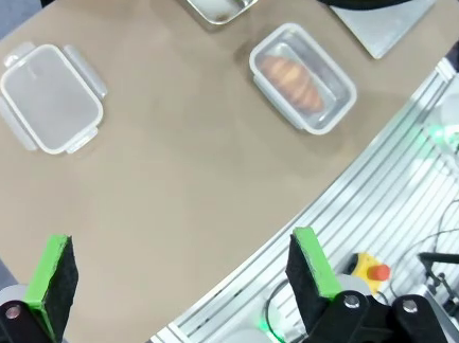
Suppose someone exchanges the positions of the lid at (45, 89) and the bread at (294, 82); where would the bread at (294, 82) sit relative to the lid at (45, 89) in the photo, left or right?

left

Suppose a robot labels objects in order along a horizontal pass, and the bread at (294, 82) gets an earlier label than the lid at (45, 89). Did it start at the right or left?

right

